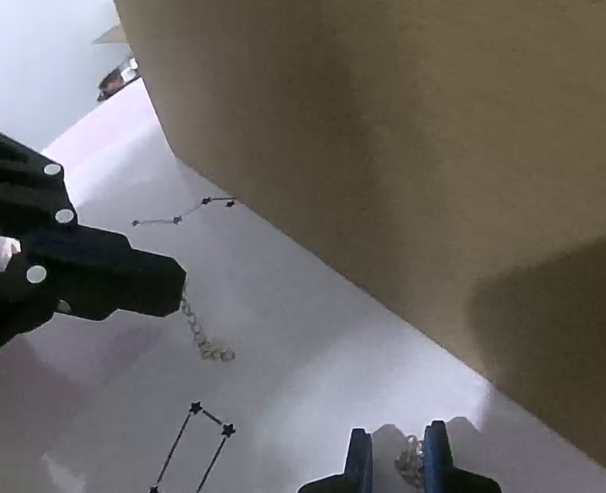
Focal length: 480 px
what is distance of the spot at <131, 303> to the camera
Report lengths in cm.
It's 15.1 cm away.
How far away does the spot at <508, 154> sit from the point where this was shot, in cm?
The depth is 7.2 cm.
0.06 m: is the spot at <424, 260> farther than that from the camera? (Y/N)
Y
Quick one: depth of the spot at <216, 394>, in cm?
Its depth is about 15.0 cm.
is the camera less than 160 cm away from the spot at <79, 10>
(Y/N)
Y
